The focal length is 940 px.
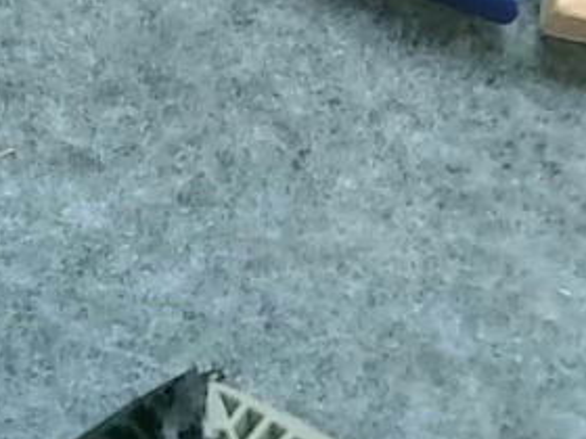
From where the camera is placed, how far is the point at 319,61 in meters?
0.138

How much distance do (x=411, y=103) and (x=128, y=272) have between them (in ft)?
0.153

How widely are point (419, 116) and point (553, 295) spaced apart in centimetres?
3.1

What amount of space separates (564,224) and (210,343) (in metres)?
0.052

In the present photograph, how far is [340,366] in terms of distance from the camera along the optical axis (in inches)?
5.11

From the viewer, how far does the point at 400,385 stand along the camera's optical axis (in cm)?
13.0

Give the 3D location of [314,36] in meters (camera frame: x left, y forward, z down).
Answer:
(-0.003, 0.139, -0.026)

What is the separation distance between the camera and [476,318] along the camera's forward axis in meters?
0.131

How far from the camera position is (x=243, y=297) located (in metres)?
0.131

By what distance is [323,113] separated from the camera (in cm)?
13.6

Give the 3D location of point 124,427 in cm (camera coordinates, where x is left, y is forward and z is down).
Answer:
(2.0, 11.2, 2.5)

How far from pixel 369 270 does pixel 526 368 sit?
0.082 ft

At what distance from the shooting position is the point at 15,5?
0.451ft

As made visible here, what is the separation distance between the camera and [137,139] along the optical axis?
134mm

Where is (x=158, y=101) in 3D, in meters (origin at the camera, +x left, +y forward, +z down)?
(0.019, 0.135, -0.017)

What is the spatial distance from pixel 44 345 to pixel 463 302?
0.058m

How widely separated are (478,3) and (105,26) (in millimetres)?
53

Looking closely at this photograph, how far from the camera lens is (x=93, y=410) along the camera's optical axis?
0.127 metres
